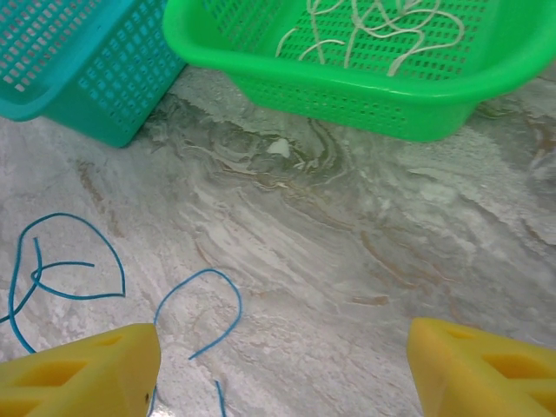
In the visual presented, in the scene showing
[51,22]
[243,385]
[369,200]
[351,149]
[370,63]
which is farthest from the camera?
[51,22]

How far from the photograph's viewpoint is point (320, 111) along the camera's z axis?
26.6cm

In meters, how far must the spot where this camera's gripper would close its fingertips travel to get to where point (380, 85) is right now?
0.141

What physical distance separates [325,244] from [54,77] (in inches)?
16.49

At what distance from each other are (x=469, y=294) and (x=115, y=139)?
12.96 inches

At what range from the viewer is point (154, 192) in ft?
1.040

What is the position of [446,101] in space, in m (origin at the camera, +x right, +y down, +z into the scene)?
(0.083, -0.053, 0.167)

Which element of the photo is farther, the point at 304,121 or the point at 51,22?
the point at 51,22

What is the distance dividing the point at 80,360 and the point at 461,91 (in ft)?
0.602

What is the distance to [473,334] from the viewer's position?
79 millimetres

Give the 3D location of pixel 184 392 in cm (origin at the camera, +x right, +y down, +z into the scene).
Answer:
(-6.6, 12.9, 23.6)

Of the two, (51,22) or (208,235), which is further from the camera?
(51,22)

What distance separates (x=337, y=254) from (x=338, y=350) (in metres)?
0.065

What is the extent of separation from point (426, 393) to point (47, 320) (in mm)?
321

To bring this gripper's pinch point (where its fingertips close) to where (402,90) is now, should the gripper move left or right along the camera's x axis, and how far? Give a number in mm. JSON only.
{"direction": "right", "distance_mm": 62}

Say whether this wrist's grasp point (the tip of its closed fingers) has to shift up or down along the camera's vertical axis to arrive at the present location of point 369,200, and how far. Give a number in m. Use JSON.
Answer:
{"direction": "up", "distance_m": 0.042}

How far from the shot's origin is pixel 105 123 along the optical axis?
308mm

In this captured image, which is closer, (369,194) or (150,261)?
(369,194)

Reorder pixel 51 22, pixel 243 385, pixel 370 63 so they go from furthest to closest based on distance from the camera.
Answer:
pixel 51 22 → pixel 370 63 → pixel 243 385

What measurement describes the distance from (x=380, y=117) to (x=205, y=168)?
6.29 inches

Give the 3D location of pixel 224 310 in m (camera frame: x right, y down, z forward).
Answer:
(-0.041, 0.076, 0.252)

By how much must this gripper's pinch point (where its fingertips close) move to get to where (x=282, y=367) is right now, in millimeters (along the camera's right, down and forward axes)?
(1, 71, 132)

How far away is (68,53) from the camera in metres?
0.445

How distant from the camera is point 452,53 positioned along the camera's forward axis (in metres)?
0.281

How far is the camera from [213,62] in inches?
8.84

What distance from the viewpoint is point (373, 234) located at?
0.804 ft

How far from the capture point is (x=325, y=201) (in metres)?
0.266
